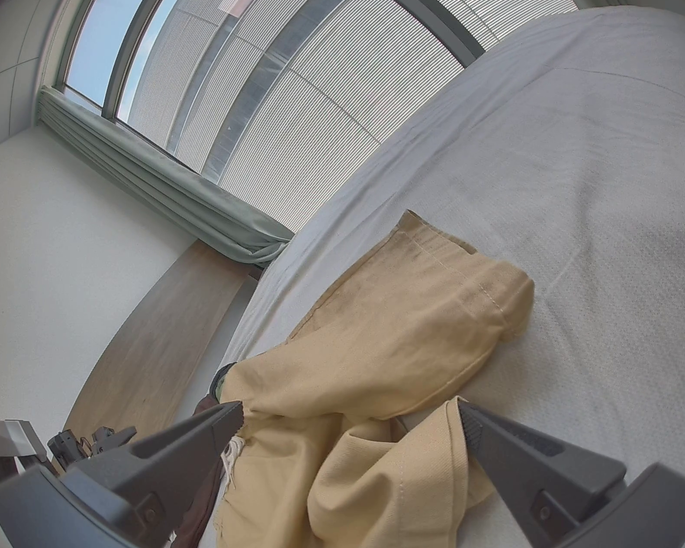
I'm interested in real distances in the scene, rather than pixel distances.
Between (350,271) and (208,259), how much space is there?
1.207 m

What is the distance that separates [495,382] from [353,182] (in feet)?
2.868

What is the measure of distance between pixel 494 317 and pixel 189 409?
1108 mm

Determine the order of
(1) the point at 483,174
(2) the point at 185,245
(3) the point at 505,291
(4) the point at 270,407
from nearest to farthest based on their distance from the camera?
(3) the point at 505,291
(4) the point at 270,407
(1) the point at 483,174
(2) the point at 185,245

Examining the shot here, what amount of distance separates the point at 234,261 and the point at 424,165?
126.7 cm

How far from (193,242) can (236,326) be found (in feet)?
1.975

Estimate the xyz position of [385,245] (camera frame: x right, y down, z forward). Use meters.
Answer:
(0.055, -0.038, 0.288)

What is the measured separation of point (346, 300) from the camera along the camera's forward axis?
0.946 ft

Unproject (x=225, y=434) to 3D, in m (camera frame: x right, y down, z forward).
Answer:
(-0.046, 0.062, 0.069)

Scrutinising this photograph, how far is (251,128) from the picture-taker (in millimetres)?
1020

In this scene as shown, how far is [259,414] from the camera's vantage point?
0.237 meters

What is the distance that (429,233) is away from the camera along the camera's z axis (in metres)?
0.227

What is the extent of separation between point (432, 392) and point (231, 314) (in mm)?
1240

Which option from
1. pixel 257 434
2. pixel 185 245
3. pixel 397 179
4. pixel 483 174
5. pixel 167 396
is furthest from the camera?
pixel 185 245

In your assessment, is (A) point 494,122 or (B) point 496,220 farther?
(A) point 494,122

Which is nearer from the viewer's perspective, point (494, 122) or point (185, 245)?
point (494, 122)

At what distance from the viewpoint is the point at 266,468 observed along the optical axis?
19.5cm

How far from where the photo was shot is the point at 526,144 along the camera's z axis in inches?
6.71

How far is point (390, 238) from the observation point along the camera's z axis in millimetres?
284

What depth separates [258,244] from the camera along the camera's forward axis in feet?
4.183

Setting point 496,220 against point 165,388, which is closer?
point 496,220

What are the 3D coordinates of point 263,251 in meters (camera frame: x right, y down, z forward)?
(-0.460, -0.133, 1.273)

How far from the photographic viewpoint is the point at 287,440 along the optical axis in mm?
171
